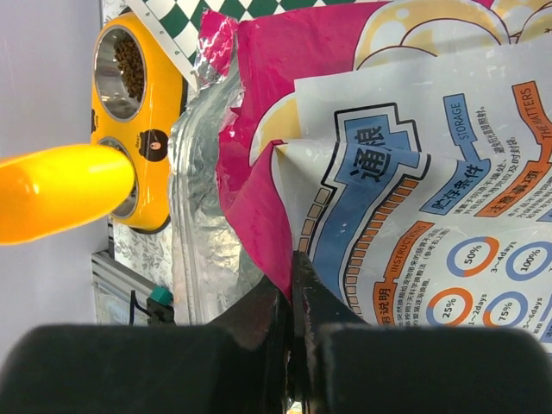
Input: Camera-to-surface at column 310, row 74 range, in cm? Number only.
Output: 16.6
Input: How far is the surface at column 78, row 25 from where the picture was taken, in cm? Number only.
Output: 70.8
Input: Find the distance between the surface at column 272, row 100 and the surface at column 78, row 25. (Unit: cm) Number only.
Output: 71.7
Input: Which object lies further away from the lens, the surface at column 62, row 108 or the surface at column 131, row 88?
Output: surface at column 62, row 108
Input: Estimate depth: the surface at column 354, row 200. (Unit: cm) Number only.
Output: 16.3
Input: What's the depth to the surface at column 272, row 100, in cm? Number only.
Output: 16.3
